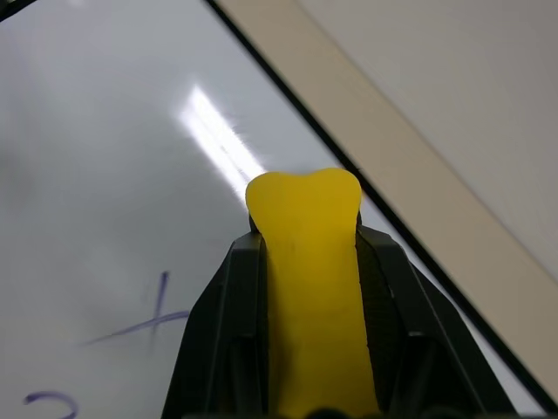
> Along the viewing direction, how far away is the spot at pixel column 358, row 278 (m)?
0.088 m.
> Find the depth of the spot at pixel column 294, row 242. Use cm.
9.2 cm.
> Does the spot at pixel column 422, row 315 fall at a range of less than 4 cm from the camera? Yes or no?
No.
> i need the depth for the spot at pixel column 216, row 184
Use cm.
13.3 cm.
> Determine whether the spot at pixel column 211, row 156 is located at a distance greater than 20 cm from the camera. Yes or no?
No.
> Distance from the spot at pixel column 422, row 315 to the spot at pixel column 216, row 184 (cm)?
9.0 cm.
